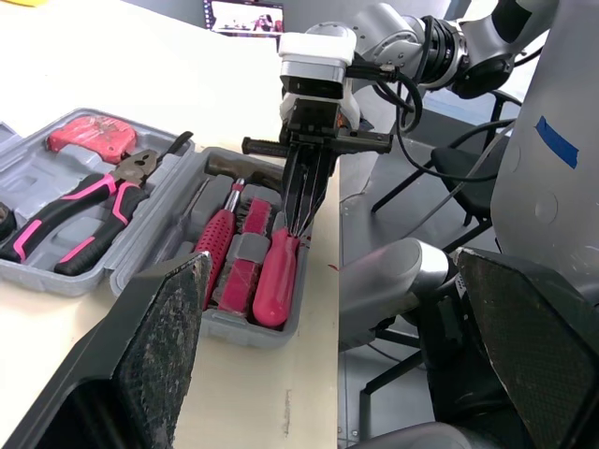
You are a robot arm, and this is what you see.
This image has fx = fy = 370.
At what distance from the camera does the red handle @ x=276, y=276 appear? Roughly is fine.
0.25m.
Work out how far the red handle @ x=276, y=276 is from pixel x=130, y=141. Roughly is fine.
0.19m.
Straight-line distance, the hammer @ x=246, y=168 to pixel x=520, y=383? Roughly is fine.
0.30m.
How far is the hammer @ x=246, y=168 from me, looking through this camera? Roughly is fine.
0.34m.
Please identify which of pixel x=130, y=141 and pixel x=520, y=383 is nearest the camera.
Pixel x=520, y=383.
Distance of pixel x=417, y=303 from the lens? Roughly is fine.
0.42m.
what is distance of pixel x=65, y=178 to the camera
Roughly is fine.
0.27m.
